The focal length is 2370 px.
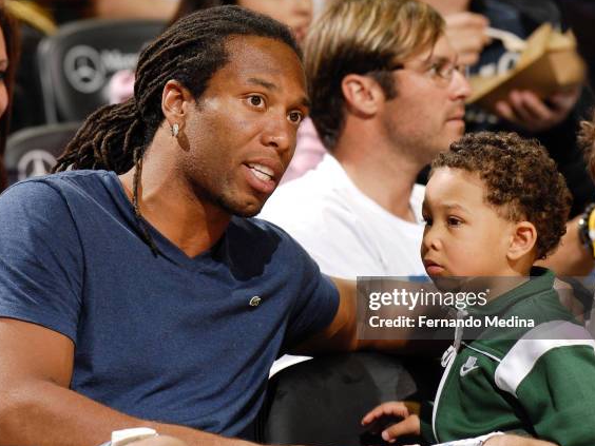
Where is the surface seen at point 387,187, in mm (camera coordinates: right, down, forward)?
(248, -98, 6504)

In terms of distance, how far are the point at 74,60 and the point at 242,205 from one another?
169 inches

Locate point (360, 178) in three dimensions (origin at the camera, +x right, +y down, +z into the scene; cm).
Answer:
(17, -12, 654)

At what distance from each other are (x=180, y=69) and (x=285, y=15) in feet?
12.0

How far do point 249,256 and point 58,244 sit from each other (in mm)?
703

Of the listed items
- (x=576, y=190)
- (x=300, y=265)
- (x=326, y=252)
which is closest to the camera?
(x=300, y=265)

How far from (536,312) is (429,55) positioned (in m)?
2.24

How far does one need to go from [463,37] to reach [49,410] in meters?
4.22

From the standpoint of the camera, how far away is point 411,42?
21.5ft

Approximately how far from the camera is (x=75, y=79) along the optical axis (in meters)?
8.61

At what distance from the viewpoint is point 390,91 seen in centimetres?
657

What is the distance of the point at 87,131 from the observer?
4973 mm

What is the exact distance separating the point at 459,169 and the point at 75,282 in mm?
940

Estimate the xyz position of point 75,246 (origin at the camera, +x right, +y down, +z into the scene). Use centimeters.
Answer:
(-38, 4, 410)

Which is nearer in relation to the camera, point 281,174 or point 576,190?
point 281,174

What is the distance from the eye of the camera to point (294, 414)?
184 inches

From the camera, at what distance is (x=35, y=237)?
13.1ft

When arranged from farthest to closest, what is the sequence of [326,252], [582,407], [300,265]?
[326,252]
[300,265]
[582,407]

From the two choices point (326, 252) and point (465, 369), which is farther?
point (326, 252)

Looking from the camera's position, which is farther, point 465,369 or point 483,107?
point 483,107

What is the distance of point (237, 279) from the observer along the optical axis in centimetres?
455

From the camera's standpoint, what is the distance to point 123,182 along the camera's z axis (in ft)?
14.8

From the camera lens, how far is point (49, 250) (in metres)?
4.01
